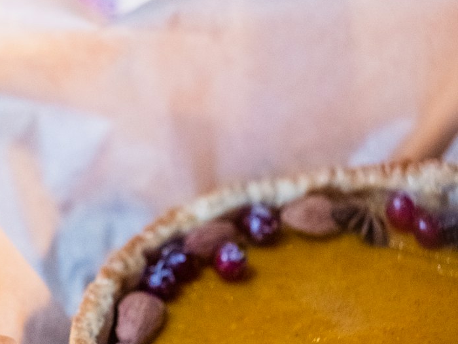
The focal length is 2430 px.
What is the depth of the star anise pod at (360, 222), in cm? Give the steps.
Edge pixels: (334, 203), (388, 236)
Physical size ~ 2.4 cm
Size in the image = sqrt((388 - 334)**2 + (236 - 203)**2) = 63 px
Depth = focal length * physical size / size in the image = 2430 * 2.4 / 63 = 92.6 cm
